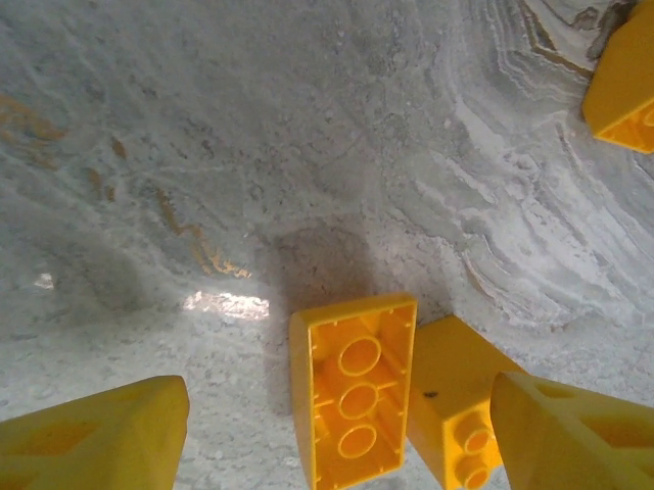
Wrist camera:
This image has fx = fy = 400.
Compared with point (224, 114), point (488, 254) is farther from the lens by 4.8 centimeters.
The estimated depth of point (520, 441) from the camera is 7.9 centimeters.
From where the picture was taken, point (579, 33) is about 12.5 centimeters away.
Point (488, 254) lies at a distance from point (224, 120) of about 10.1 centimeters.
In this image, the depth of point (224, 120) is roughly 9.6 centimeters.
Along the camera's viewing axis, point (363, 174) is 11.5 centimeters out.
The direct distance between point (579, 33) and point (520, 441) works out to 12.2 centimeters.
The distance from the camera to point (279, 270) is 11.6 centimeters.
